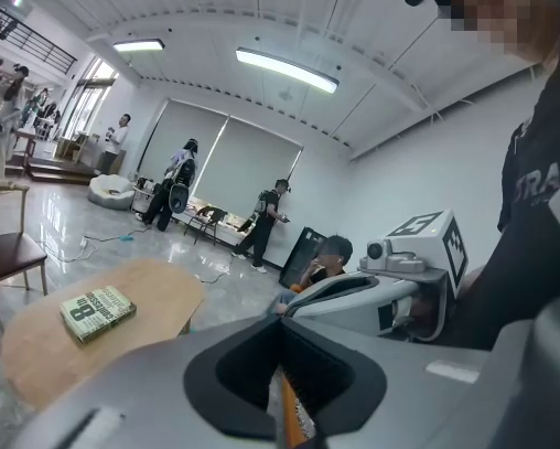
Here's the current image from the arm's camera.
dist the surface at 394,212 to the surface at 384,264: 1.8 meters
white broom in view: no
the surface at 168,238 rearward offset from the table at 163,287: 1.7 meters
